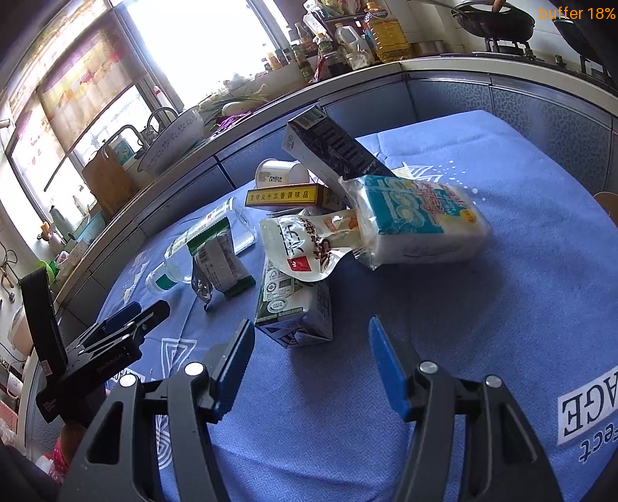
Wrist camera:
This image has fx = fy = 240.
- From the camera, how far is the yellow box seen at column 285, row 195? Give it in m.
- 0.25 m
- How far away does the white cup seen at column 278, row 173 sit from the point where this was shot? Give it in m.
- 0.32 m
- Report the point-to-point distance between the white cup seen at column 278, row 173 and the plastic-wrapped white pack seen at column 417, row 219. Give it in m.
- 0.23 m
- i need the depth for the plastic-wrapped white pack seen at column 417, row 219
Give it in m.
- 0.14 m
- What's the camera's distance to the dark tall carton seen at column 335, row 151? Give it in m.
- 0.20 m
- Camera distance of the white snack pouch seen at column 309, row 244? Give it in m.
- 0.18 m
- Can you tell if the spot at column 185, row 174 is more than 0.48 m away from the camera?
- yes
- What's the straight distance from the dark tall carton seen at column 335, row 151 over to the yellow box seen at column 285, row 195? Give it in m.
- 0.08 m
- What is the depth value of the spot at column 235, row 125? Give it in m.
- 0.63 m
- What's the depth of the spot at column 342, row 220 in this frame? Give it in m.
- 0.20 m
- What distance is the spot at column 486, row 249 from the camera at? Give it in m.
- 0.16 m
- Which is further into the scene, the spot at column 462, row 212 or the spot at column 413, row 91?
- the spot at column 413, row 91
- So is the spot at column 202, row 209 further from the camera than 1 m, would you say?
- no
